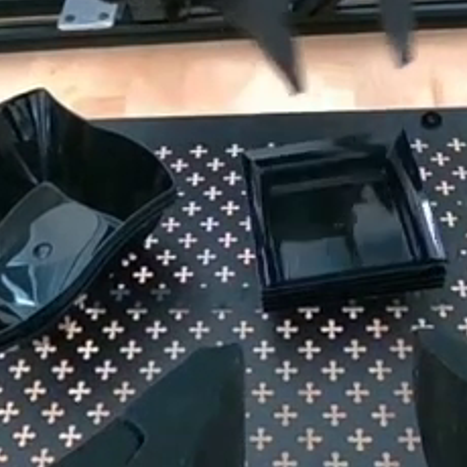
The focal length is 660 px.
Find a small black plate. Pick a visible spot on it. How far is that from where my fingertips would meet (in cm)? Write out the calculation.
Where the fingertips would meet: at (322, 353), depth ≈ 11.0 cm
Small black plate: at (344, 228), depth ≈ 23.3 cm
Ahead = object depth - fingertip depth = 23.3 - 11.0 = 12.3 cm
Right of the fingertips ≈ 1.9 cm
Down from the fingertips ≈ -2.3 cm
Total distance = sqrt(ahead^2 + right^2 + down^2) = sqrt(12.3^2 + 1.9^2 + (-2.3)^2) = 12.7 cm
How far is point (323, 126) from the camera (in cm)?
29.5
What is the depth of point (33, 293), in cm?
24.3
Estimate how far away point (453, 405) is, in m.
0.09
